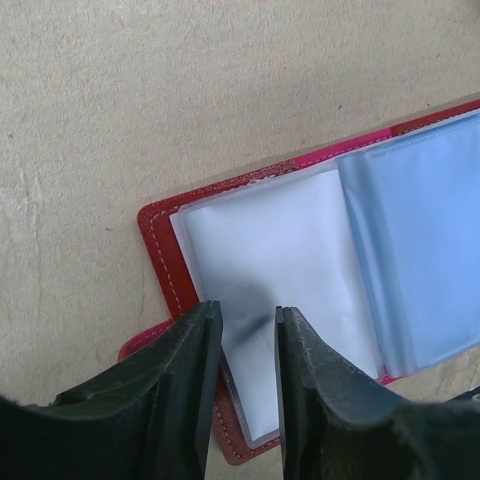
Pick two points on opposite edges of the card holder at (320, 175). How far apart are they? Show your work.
True size ≈ 9.7 cm
Edge pixels: (321, 149), (396, 374)
Apparent size = √((396 − 321)² + (374 − 149)²) = 237 px
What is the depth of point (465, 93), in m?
0.178
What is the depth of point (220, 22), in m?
0.144
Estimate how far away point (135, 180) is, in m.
0.142
